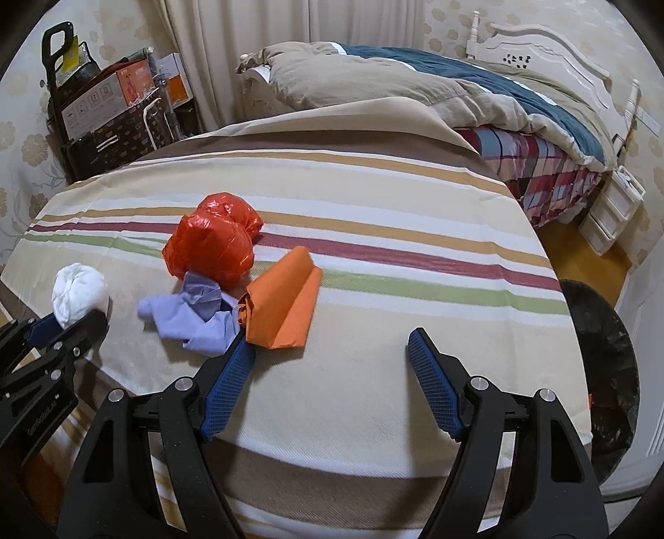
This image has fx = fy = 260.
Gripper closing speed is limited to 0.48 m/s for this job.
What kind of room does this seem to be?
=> A bedroom
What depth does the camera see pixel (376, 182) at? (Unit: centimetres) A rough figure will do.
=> 20 centimetres
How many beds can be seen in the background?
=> There is one bed in the background.
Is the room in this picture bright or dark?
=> Bright
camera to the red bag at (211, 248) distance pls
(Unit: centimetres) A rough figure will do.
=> 12 centimetres
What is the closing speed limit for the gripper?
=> The gripper's closing speed is limited to 0.48 m/s.
